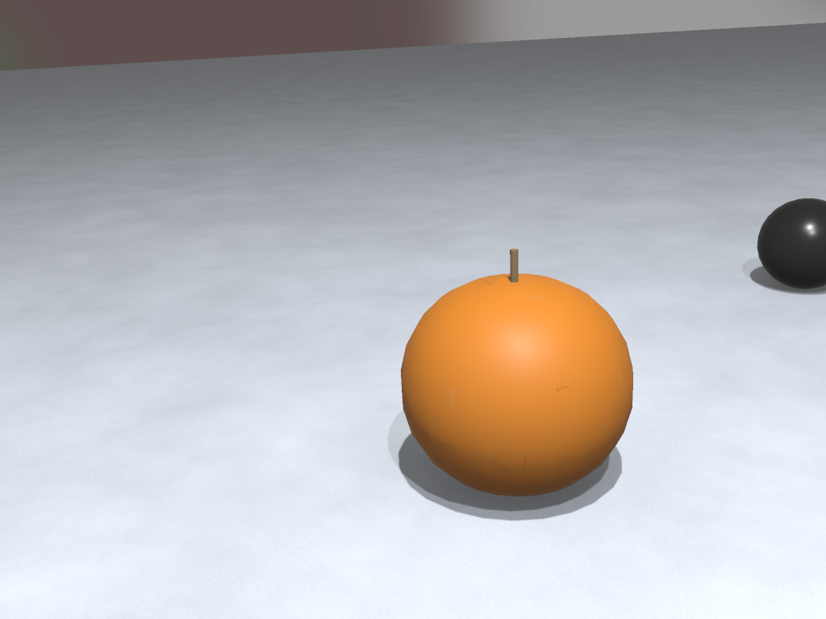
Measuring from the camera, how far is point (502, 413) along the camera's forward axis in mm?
243

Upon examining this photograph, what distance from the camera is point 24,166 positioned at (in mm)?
1029

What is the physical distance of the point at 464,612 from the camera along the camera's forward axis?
0.23 metres

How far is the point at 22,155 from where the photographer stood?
1.13m

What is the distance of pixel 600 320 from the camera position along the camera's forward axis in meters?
0.26

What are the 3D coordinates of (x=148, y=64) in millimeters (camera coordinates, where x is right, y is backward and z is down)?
(-1162, -3797, -1077)

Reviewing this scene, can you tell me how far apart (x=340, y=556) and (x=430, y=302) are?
23.2cm

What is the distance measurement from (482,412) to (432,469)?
59 millimetres

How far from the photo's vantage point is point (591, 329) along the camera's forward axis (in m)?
0.25

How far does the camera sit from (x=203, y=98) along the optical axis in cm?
186.8

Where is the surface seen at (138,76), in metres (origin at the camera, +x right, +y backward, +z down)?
(-0.927, -2.912, -0.788)

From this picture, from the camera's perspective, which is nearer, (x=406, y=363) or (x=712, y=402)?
(x=406, y=363)

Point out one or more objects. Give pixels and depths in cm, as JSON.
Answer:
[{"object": "ball", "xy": [795, 243], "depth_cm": 43.7}]

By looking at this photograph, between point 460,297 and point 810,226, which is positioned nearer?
point 460,297

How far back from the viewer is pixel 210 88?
217.5 centimetres

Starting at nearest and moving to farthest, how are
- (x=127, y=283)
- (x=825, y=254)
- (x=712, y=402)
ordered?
(x=712, y=402)
(x=825, y=254)
(x=127, y=283)

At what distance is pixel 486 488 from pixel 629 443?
0.07 meters
